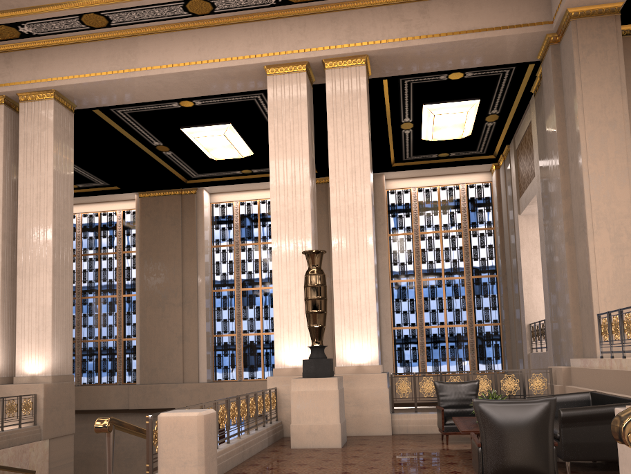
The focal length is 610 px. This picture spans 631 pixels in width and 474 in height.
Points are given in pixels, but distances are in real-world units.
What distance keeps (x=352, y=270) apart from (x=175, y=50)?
504 cm

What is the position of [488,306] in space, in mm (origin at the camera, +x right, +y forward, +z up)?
(4803, 16766, -1932)

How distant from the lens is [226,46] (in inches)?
436

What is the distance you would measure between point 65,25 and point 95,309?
9.74m

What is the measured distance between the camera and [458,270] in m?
17.1

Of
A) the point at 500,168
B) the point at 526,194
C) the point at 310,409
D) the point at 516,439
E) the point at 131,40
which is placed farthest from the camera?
the point at 500,168

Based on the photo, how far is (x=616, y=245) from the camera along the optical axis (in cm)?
886

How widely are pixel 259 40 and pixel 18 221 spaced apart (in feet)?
17.9

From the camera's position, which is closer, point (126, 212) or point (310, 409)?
point (310, 409)

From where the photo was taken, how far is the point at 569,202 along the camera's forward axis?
9.78 m

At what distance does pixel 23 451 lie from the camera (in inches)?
376

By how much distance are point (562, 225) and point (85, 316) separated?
1434 cm

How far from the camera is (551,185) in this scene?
1045cm

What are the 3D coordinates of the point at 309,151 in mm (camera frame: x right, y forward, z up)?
(-107, 10683, 1448)

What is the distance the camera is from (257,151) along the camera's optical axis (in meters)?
15.7

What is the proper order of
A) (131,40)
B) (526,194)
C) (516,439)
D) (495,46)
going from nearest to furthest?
(516,439) < (495,46) < (131,40) < (526,194)

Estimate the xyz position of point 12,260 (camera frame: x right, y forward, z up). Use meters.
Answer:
(-5.72, 11.48, -0.45)

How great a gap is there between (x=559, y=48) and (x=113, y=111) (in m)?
8.62

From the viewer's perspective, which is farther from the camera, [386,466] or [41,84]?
[41,84]

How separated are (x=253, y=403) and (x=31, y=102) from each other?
7.42m

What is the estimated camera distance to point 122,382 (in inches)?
708

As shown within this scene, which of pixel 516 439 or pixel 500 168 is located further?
pixel 500 168

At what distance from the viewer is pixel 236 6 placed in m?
10.8
